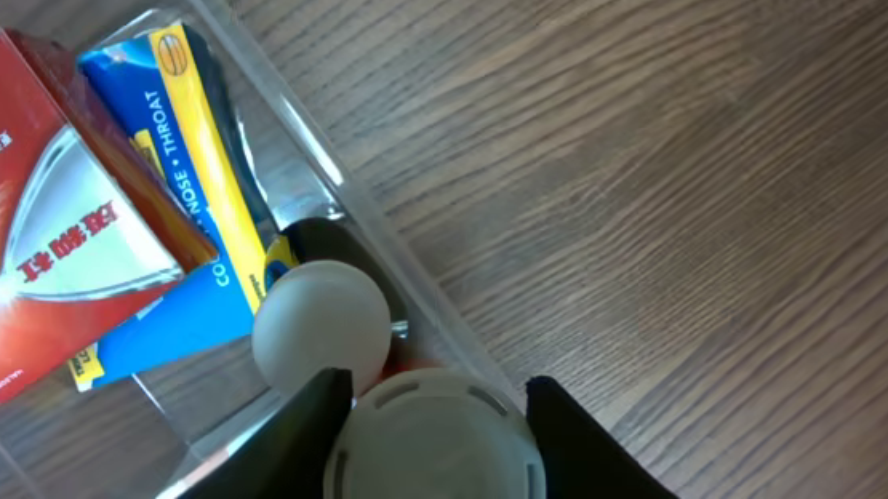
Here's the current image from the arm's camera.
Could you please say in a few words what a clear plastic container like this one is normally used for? Storing and organising small items
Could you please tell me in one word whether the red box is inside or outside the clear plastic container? Inside
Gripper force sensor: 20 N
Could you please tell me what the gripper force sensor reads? The gripper force sensor reads 20 N.
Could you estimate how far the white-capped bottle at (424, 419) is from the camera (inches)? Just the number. 2.8
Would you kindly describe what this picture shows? The picture shows a robot's black gripper at a round white cap, with another white cap, a red box, a blue and yellow box and a clear plastic container nearby, all seen from above a wood-grain surface.
